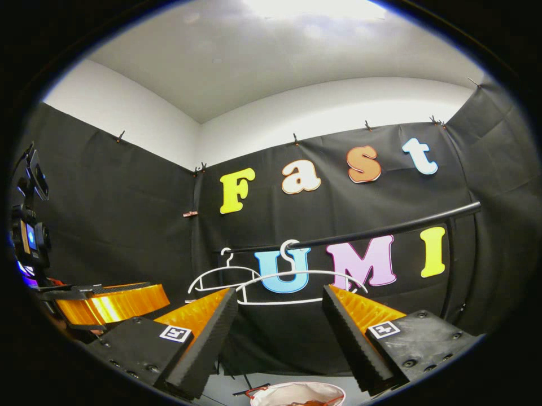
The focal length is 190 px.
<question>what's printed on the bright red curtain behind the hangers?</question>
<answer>the curtain is black, not red.</answer>
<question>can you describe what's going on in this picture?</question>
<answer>it's a fisheye view from a gripper with two jaws reaching into a space lined with black cloth. big colorful letters are stuck on the cloth, and white hangers are in front of them near a dark rod. there's a pale ceiling above and a whitish container at the bottom.</answer>
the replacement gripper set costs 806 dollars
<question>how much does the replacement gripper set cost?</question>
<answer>it costs 806 dollars.</answer>
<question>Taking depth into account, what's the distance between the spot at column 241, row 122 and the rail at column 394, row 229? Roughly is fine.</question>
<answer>roughly 2087mm</answer>
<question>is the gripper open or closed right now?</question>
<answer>it's open, with a clear gap between the two jaws.</answer>
